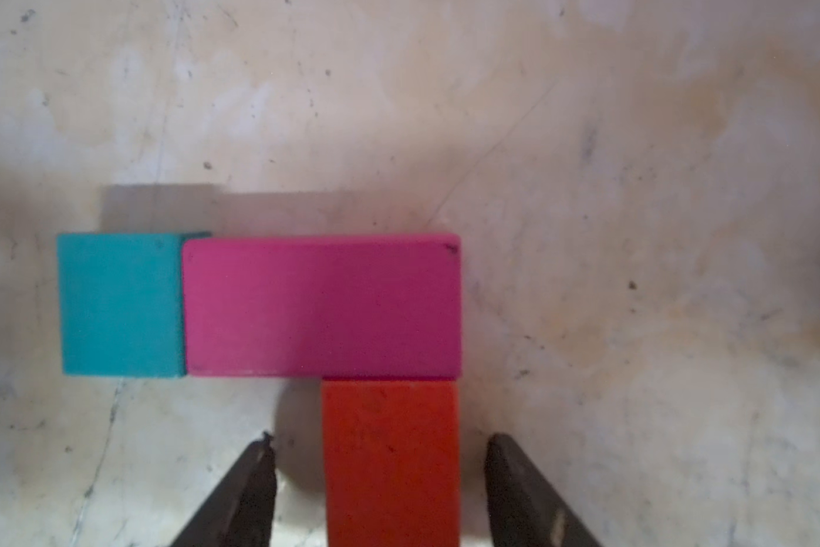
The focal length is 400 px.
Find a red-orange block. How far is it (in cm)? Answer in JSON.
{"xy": [390, 479], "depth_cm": 8.5}
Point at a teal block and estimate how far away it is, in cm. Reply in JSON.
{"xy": [120, 303], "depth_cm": 8.7}
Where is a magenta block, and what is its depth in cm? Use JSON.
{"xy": [323, 306], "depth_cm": 8.4}
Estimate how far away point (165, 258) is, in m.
0.086
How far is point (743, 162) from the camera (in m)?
0.090
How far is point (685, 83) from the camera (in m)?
0.090
